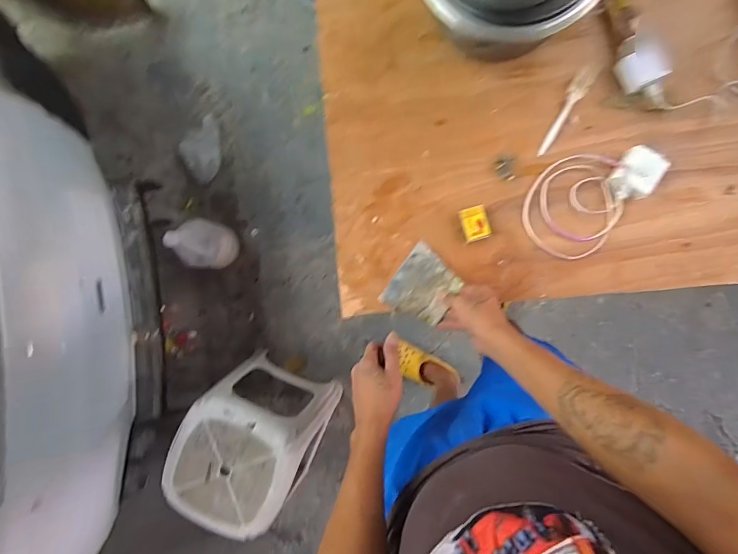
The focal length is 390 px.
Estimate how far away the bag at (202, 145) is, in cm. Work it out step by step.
Edge pixels: (206, 115), (206, 184)
Physical span: about 25.6 cm
Apparent span = 184 - 115 = 69 px
Distance from the camera = focal length * physical span / apparent span = 390 * 25.6 / 69 = 144.7 cm
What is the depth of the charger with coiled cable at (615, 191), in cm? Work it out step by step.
Edge pixels: (645, 145), (545, 252)
Physical span: about 21.9 cm
Apparent span = sqrt((645 - 545)^2 + (252 - 145)^2) = 146 px
Distance from the camera = focal length * physical span / apparent span = 390 * 21.9 / 146 = 58.5 cm
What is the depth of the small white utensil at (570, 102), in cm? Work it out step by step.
Edge pixels: (595, 65), (537, 155)
Physical span: about 16.7 cm
Apparent span = sqrt((595 - 537)^2 + (155 - 65)^2) = 107 px
Distance from the camera = focal length * physical span / apparent span = 390 * 16.7 / 107 = 60.9 cm
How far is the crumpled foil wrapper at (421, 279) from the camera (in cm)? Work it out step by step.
Edge pixels: (432, 249), (390, 309)
Physical span: about 11.5 cm
Apparent span = sqrt((432 - 390)^2 + (309 - 249)^2) = 73 px
Distance from the camera = focal length * physical span / apparent span = 390 * 11.5 / 73 = 61.4 cm
